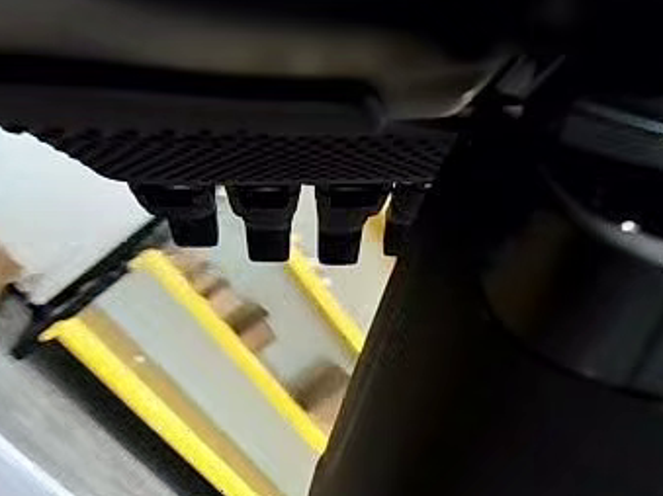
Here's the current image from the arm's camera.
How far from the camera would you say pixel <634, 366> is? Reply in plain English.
The depth at pixel <634, 366> is 2.5 in.
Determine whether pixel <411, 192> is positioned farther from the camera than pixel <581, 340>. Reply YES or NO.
YES
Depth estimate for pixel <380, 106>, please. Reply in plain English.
The camera is separated from pixel <380, 106> by 2.5 in.
